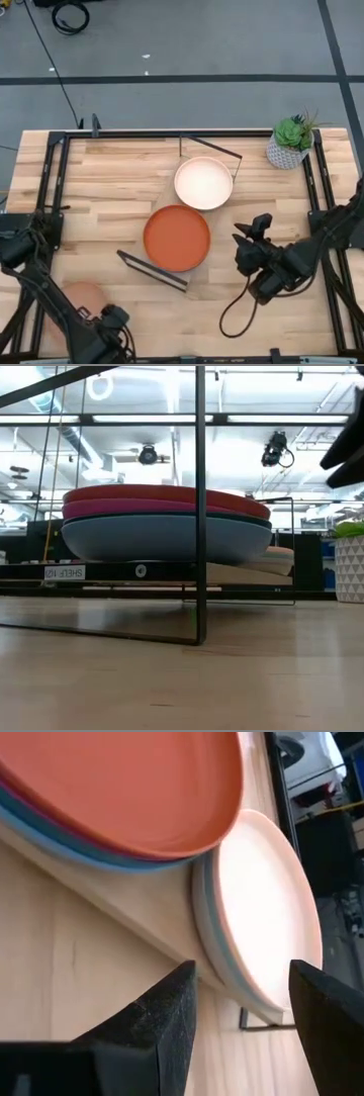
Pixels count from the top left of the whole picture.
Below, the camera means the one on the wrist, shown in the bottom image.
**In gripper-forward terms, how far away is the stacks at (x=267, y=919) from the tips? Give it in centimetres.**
roughly 20 centimeters

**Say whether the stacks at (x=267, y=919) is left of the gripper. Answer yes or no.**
no

